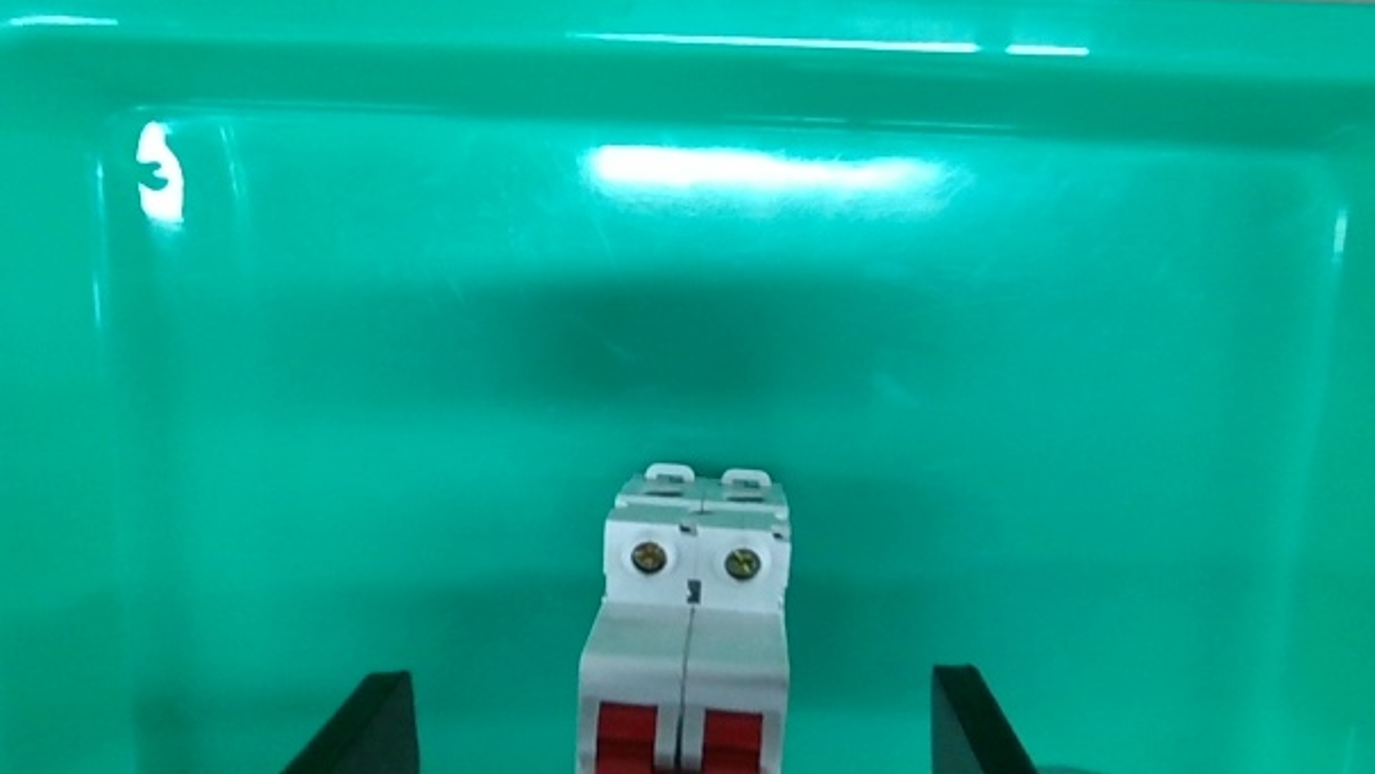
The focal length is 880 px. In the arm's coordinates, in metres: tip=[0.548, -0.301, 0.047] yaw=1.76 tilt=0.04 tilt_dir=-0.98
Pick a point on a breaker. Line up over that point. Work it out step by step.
Breaker: pixel (693, 613)
Where the gripper would land: (673, 684)
Offset right in the picture ≈ 0.004 m
Offset up in the picture ≈ 0.011 m
Picture right, in the arm's axes = (cos(yaw), sin(yaw)) = (cos(1.76), sin(1.76)) = (-0.188, 0.982)
Picture up, in the arm's axes = (-sin(yaw), cos(yaw)) = (-0.982, -0.188)
Move = offset right · picture right + offset up · picture up = 0.004 · (-0.188, 0.982) + 0.011 · (-0.982, -0.188) = (-0.012, 0.002) m
New position = tip + move = (0.548, -0.301) + (-0.012, 0.002) = (0.536, -0.299) m
Length of the move = √((-0.012)² + 0.002²) = 0.012 m
Lined up to begin with (within 0.02 m)? 0.012 < 0.02, so yes
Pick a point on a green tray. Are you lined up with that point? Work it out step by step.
Green tray: pixel (1087, 407)
Where the gripper would land: (673, 684)
Offset right in the picture ≈ 0.094 m
Offset up in the picture ≈ 0.043 m
Picture right, in the arm's axes = (cos(yaw), sin(yaw)) = (cos(1.76), sin(1.76)) = (-0.188, 0.982)
Picture up, in the arm's axes = (-sin(yaw), cos(yaw)) = (-0.982, -0.188)
Move = offset right · picture right + offset up · picture up = 0.094 · (-0.188, 0.982) + 0.043 · (-0.982, -0.188) = (-0.060, 0.084) m
New position = tip + move = (0.548, -0.301) + (-0.060, 0.084) = (0.488, -0.217) m
Length of the move = √((-0.060)² + 0.084²) = 0.103 m
Lined up (within 0.02 m)? 0.103 ≥ 0.02, so no
